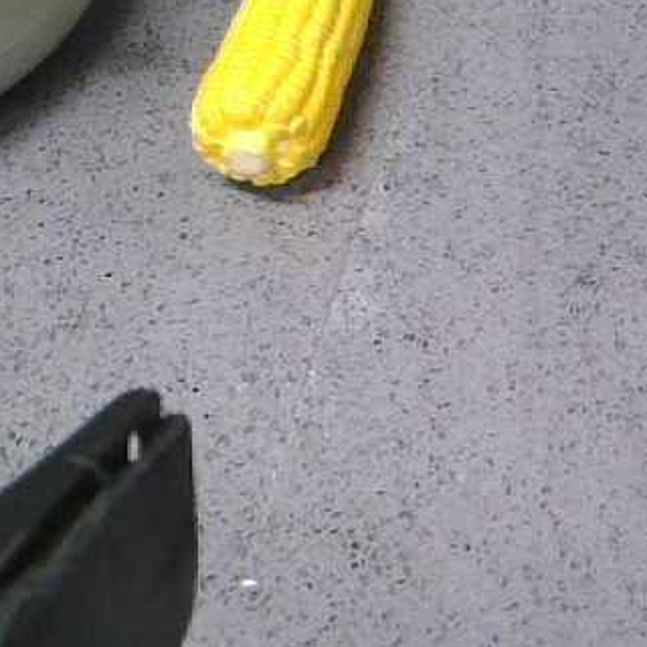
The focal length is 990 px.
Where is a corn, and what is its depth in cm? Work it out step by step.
Location: (269, 98)
Opposite edges: (241, 6), (358, 45)
Size in pixels = sqrt((358 - 241)**2 + (45 - 6)**2) = 123 px
Actual size ~ 4.6 cm
Depth = focal length * actual size / size in pixels = 990 * 4.6 / 123 = 37.0 cm
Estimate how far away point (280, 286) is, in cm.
34.6
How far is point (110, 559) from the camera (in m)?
0.09
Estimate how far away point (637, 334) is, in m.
0.33
